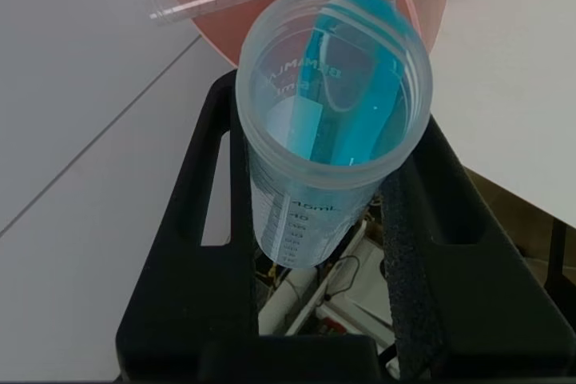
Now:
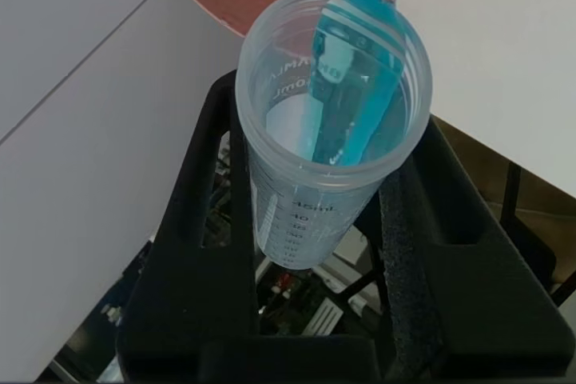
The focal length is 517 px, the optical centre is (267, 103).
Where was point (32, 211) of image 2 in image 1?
[62, 271]
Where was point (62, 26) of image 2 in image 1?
[97, 85]
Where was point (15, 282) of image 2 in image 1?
[43, 344]
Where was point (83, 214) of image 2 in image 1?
[113, 273]
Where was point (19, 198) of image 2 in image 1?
[50, 258]
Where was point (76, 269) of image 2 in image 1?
[104, 330]
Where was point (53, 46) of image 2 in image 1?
[87, 104]
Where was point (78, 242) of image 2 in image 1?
[107, 302]
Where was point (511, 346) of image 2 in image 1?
on the gripper
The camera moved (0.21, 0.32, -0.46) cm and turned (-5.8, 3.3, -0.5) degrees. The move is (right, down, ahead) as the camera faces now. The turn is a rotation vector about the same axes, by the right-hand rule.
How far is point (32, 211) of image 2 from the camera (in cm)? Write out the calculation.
Same point in image 1: (62, 271)
Lens distortion: small
Without the rotation = (62, 271) rotated by (5.8, -3.3, 0.5) degrees = (32, 216)
Parallax in y = 216 - 211 = 5 px, too small to triangulate
Estimated depth ≈ 45.6 cm
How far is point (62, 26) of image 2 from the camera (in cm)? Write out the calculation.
Same point in image 1: (97, 85)
Lens distortion: small
Without the rotation = (97, 85) rotated by (5.8, -3.3, 0.5) degrees = (62, 30)
Parallax in y = 30 - 26 = 4 px, too small to triangulate
Estimated depth ≈ 37.0 cm
